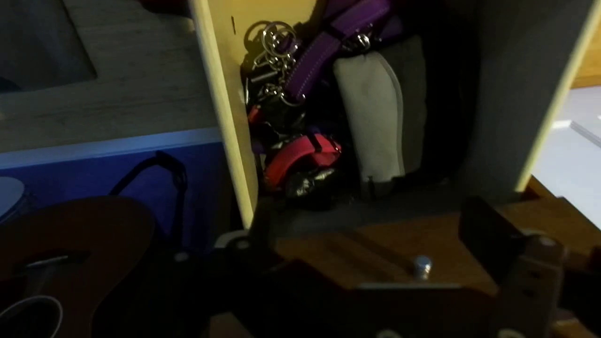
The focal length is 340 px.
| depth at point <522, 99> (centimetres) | 35 |
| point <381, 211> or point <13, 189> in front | point <381, 211> |
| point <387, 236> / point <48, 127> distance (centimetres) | 139 |
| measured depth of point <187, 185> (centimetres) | 102 |
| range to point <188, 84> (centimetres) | 121 |
